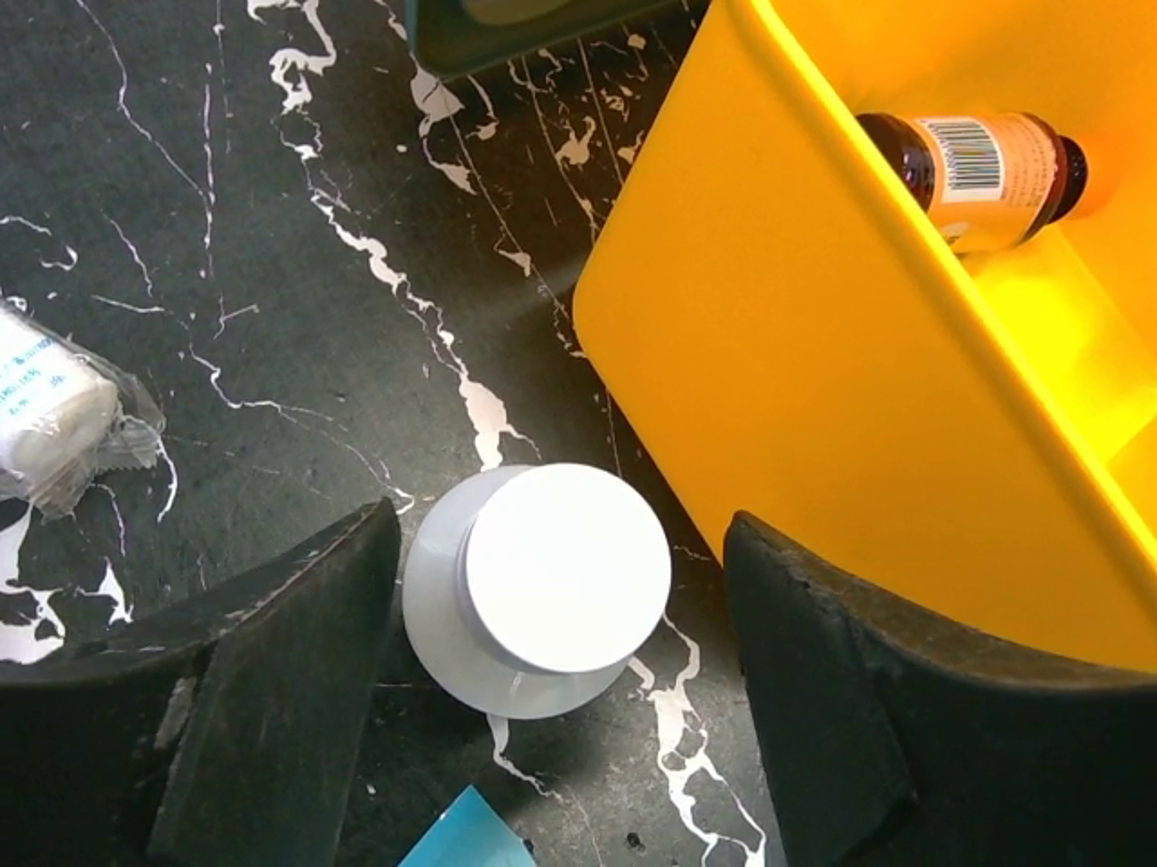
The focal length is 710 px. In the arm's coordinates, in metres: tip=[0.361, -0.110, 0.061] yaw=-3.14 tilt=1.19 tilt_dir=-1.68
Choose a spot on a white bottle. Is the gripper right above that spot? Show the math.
White bottle: at (536, 582)
Spot straight below the gripper: (557, 528)
Error right in the picture ≈ -0.016 m
Error up in the picture ≈ -0.017 m
Picture right, in the arm's axes = (cos(yaw), sin(yaw)) = (cos(-3.14), sin(-3.14)) = (-1.000, -0.002)
Picture up, in the arm's axes = (-sin(yaw), cos(yaw)) = (0.002, -1.000)
Move = error right * picture right + error up * picture up = -0.016 * (-1.000, -0.002) + (-0.017) * (0.002, -1.000) = (0.016, 0.017) m
New position = tip + move = (0.361, -0.110) + (0.016, 0.017) = (0.377, -0.093) m
Length of the move = sqrt(0.016^2 + 0.017^2) = 0.023 m
Lined up (within 0.02 m)? 0.023 >= 0.02, so no
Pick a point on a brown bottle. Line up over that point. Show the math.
Brown bottle: at (989, 179)
Spot straight below the gripper: (557, 528)
Error right in the picture ≈ 0.133 m
Error up in the picture ≈ 0.113 m
Picture right, in the arm's axes = (cos(yaw), sin(yaw)) = (cos(-3.14), sin(-3.14)) = (-1.000, -0.002)
Picture up, in the arm's axes = (-sin(yaw), cos(yaw)) = (0.002, -1.000)
Move = error right * picture right + error up * picture up = 0.133 * (-1.000, -0.002) + 0.113 * (0.002, -1.000) = (-0.133, -0.113) m
New position = tip + move = (0.361, -0.110) + (-0.133, -0.113) = (0.228, -0.223) m
Length of the move = sqrt((-0.133)^2 + (-0.113)^2) = 0.175 m
Lined up already (within 0.02 m)? 0.175 >= 0.02, so no
